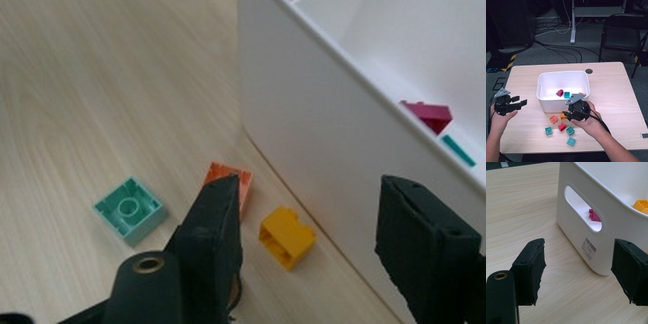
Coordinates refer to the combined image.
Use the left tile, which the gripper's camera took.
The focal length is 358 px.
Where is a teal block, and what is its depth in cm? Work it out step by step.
Location: (130, 209)
Opposite edges: (113, 190), (150, 230)
Apparent span = √((150 - 113)² + (230 - 190)²) = 54 px
True span ≈ 3.6 cm
Distance = focal length × true span / apparent span = 358 × 3.6 / 54 = 23.9 cm
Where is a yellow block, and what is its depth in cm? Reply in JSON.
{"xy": [288, 237], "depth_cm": 22.1}
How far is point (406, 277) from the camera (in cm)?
8.2
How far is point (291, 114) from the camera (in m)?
0.20
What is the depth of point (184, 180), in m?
0.27
